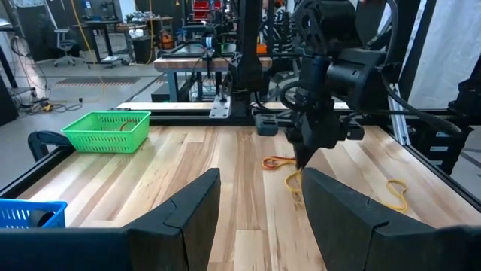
Would the gripper still be short of the blue basket at (x=16, y=208) after advancing 30 cm in the direction it points?
Answer:
Nope
Which way to the blue basket at (x=16, y=208) from the tool tip, left or right?
Answer:
Left
